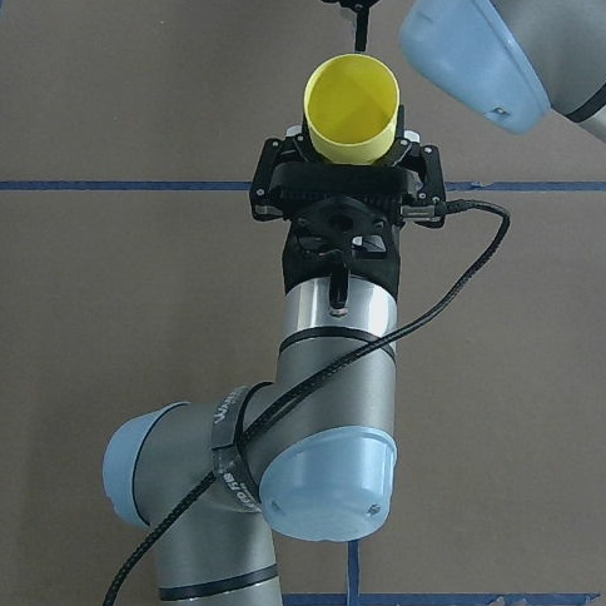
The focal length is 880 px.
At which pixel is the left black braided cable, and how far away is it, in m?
(119, 562), 0.764 m
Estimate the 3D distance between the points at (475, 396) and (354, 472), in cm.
35.1
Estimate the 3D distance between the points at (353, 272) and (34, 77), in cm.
57.0
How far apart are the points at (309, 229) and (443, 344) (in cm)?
34.1
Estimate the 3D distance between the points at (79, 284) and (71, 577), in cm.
27.4
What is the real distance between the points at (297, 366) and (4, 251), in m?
0.475
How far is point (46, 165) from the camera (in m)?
0.901
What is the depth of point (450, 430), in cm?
80.9
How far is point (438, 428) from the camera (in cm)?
81.1
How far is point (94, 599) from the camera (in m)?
0.757
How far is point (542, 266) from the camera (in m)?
0.866
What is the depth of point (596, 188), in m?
0.899
